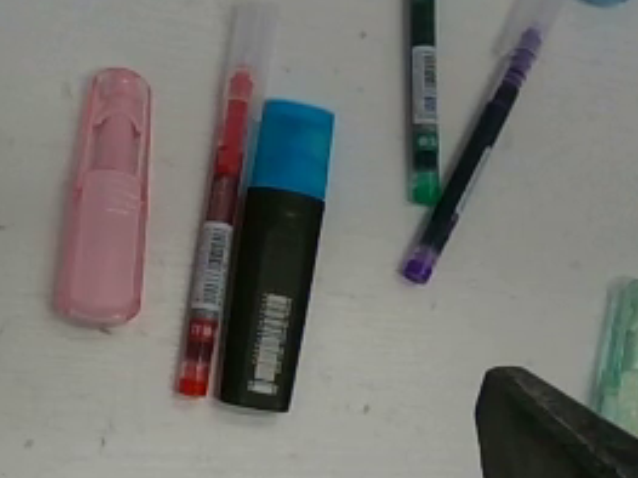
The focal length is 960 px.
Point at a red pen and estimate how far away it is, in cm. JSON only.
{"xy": [253, 27], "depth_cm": 34.2}
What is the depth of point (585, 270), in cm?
36.5
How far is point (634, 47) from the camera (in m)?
0.39
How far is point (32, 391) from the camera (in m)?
0.30
